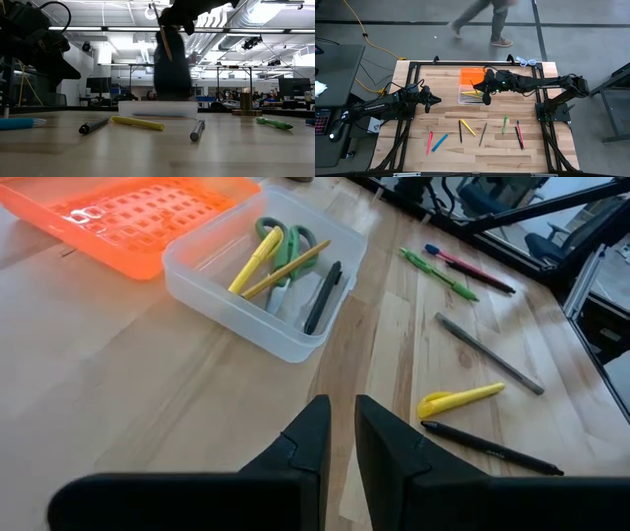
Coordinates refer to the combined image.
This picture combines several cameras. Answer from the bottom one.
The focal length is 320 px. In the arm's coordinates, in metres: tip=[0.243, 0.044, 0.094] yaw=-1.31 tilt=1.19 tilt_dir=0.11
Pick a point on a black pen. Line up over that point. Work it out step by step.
Black pen: pixel (323, 296)
Where the gripper would land: (272, 517)
Offset right in the picture ≈ 0.024 m
Offset up in the picture ≈ 0.204 m
Picture right, in the arm's axes = (cos(yaw), sin(yaw)) = (cos(-1.31), sin(-1.31)) = (0.258, -0.966)
Picture up, in the arm's axes = (-sin(yaw), cos(yaw)) = (0.966, 0.258)
Move = offset right × picture right + offset up × picture up = 0.024 × (0.258, -0.966) + 0.204 × (0.966, 0.258) = (0.203, 0.029) m
New position = tip + move = (0.243, 0.044) + (0.203, 0.029) = (0.446, 0.073) m
Distance to move = √(0.203² + 0.029²) = 0.205 m
Lined up before the move (within 0.02 m)? 0.205 ≥ 0.02, so no
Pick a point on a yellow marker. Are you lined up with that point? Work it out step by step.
Yellow marker: pixel (255, 261)
Where the gripper would land: (272, 517)
Offset right in the picture ≈ -0.047 m
Offset up in the picture ≈ 0.208 m
Picture right, in the arm's axes = (cos(yaw), sin(yaw)) = (cos(-1.31), sin(-1.31)) = (0.258, -0.966)
Picture up, in the arm's axes = (-sin(yaw), cos(yaw)) = (0.966, 0.258)
Move = offset right × picture right + offset up × picture up = -0.047 × (0.258, -0.966) + 0.208 × (0.966, 0.258) = (0.189, 0.099) m
New position = tip + move = (0.243, 0.044) + (0.189, 0.099) = (0.432, 0.143) m
Distance to move = √(0.189² + 0.099²) = 0.213 m
Lined up (within 0.02 m)? 0.213 ≥ 0.02, so no
